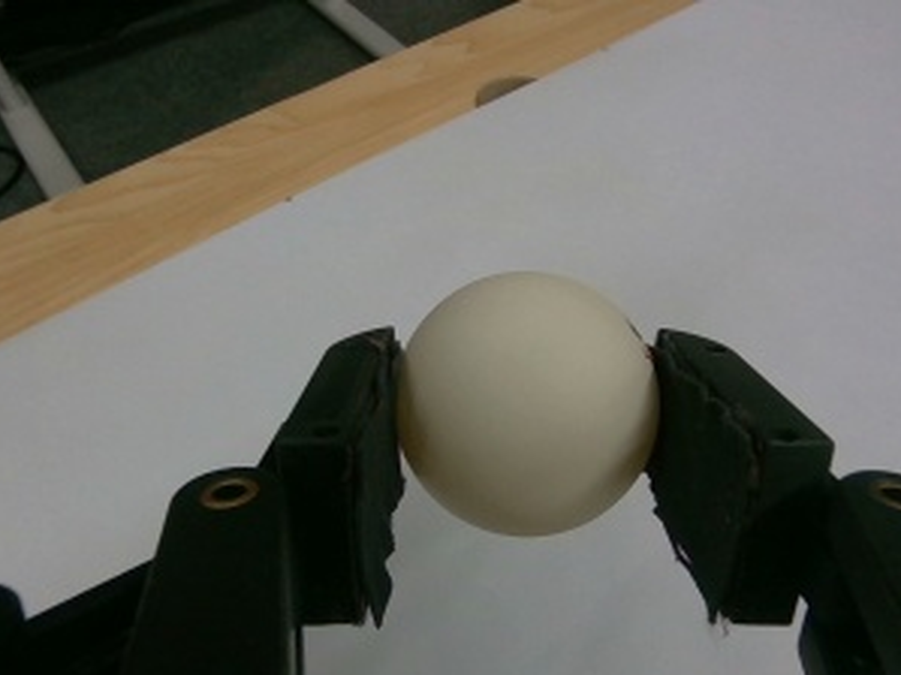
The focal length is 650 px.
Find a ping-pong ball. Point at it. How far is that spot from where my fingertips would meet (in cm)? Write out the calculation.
Where the fingertips would meet: pixel (523, 399), depth ≈ 11.2 cm
Ping-pong ball: pixel (501, 471), depth ≈ 8.8 cm
Forward = object depth − fingertip depth = 8.8 − 11.2 = -2.4 cm
Right of the fingertips ≈ -0.5 cm
Down from the fingertips ≈ 0.8 cm
Total distance = √(forward² + right² + down²) = √((-2.4)² + (-0.5)² + 0.8²) = 2.6 cm
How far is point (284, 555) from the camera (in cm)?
6.4
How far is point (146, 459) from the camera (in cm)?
20.9
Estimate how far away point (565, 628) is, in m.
0.180
